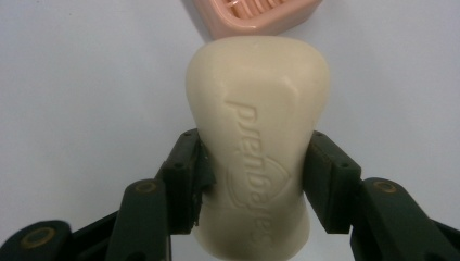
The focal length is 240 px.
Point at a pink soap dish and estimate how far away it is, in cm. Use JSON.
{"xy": [233, 17], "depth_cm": 14.1}
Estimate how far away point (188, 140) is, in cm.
9.2
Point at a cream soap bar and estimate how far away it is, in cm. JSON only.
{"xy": [257, 76], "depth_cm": 7.7}
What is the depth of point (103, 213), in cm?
16.6
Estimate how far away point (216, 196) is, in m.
0.089
